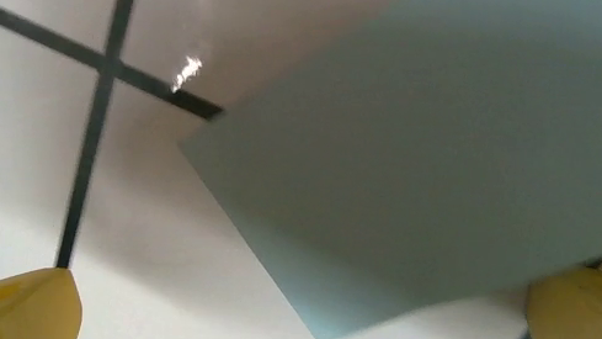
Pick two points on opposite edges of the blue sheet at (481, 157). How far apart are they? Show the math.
Actual span: about 5.6 cm
Endpoints: (384, 11), (558, 271)
Span in the image = sqrt((558 - 384)^2 + (271 - 11)^2) = 313 px
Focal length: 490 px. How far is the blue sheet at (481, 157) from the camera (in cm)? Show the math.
Distance = focal length * actual span / span in the image = 490 * 5.6 / 313 = 8.8 cm
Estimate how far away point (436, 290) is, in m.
0.095
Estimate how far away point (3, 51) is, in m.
0.104
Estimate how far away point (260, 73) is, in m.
0.092
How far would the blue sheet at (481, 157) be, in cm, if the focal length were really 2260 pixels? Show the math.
Distance = focal length * actual span / span in the image = 2260 * 5.6 / 313 = 40.4 cm
